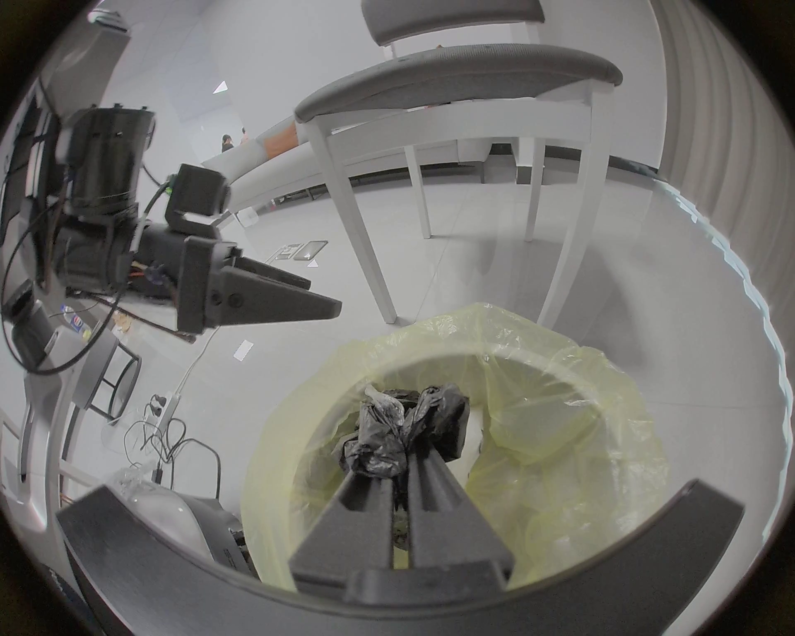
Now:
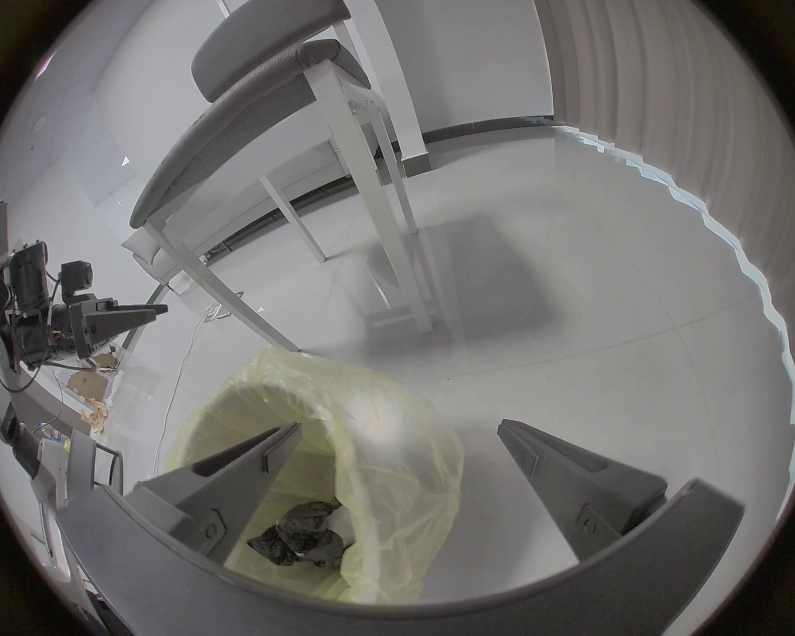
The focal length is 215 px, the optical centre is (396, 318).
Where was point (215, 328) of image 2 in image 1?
[290, 268]
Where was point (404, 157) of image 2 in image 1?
[519, 163]
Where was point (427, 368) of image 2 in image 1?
hidden
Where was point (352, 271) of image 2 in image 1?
[462, 257]
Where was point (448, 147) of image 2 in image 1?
[558, 167]
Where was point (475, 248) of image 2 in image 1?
[586, 277]
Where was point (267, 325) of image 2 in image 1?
[383, 281]
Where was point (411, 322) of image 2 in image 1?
hidden
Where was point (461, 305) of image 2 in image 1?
[572, 325]
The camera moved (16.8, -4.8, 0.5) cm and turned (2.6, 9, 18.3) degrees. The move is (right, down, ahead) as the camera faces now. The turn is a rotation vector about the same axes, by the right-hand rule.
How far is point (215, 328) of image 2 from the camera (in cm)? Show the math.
Same point in image 1: (290, 268)
Lens distortion: too large to triangulate
Depth ≈ 75.0 cm
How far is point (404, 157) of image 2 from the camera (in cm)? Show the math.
Same point in image 1: (519, 163)
Lens distortion: too large to triangulate
Depth ≈ 92.3 cm
